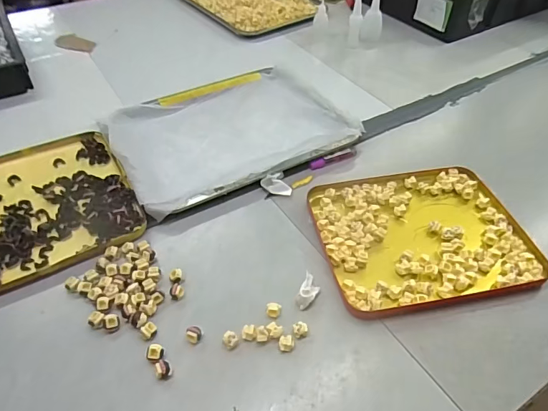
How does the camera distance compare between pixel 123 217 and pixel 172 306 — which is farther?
pixel 123 217

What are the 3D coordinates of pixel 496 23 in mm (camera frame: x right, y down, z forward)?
(500, -410, 931)

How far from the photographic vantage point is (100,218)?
0.511 meters

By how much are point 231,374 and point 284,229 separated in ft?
0.635

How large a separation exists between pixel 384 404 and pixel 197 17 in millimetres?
887

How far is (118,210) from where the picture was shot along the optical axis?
1.711 ft

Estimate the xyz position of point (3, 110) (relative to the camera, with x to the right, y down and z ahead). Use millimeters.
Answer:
(-448, -157, 674)

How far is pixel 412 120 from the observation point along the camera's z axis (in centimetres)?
69.4

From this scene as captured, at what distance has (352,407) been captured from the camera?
1.220 feet

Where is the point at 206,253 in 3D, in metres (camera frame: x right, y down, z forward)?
(-0.082, 0.058, 0.492)

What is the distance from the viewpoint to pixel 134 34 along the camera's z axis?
907mm

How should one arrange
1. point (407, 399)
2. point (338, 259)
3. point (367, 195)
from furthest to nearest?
point (367, 195)
point (338, 259)
point (407, 399)

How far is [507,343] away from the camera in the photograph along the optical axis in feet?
1.374

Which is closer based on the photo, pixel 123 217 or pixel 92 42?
pixel 123 217

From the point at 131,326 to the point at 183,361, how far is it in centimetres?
6.8

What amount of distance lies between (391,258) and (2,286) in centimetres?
44.5

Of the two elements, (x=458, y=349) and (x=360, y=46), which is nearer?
(x=458, y=349)

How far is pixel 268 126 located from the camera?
67.1cm

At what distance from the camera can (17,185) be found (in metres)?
0.561

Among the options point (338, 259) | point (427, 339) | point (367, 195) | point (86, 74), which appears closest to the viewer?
point (427, 339)

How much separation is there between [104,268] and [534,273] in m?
0.486

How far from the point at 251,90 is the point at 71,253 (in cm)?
41.0

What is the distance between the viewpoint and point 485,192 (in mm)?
562
